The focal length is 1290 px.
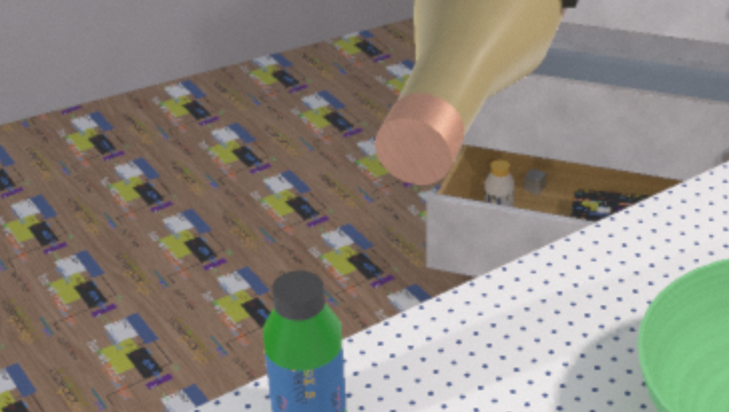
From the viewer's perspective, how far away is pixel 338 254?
2.340m

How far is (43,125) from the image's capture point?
107.69 inches

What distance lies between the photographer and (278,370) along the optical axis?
758 mm

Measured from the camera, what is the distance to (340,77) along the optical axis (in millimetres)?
2848

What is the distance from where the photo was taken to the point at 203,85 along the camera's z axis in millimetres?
2843

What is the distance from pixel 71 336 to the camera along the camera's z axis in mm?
2185

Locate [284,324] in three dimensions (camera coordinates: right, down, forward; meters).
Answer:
(-0.047, 0.069, 0.744)

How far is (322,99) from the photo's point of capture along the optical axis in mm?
2776

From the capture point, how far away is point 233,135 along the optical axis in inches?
105.30

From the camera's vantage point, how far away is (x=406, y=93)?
0.492 metres
